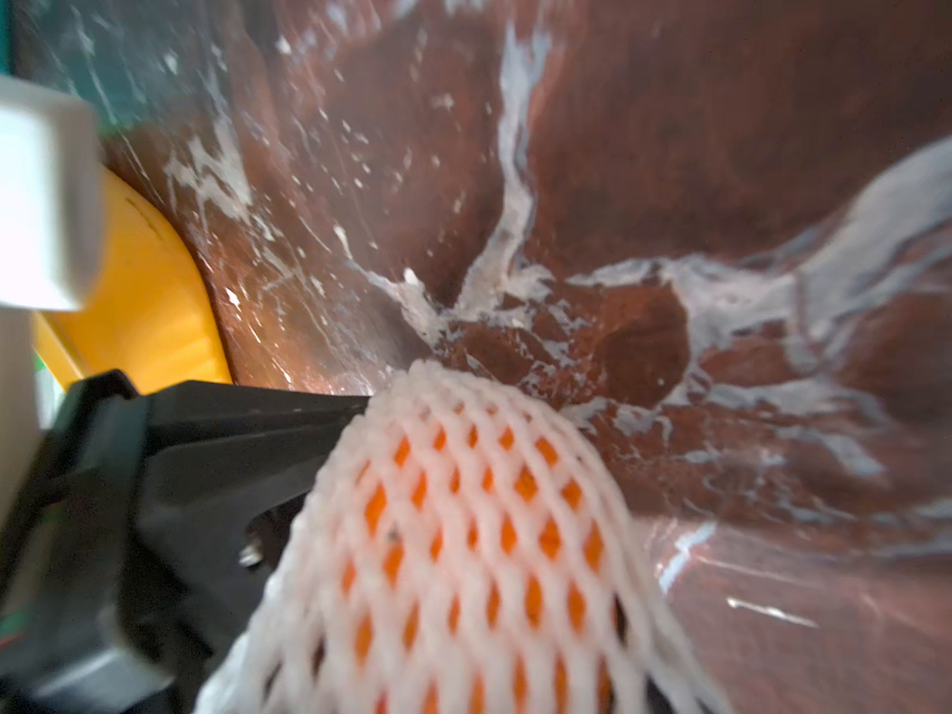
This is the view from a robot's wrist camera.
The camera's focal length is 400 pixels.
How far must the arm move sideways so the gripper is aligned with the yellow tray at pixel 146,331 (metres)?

left 0.152

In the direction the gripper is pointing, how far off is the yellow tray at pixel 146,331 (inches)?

4.4

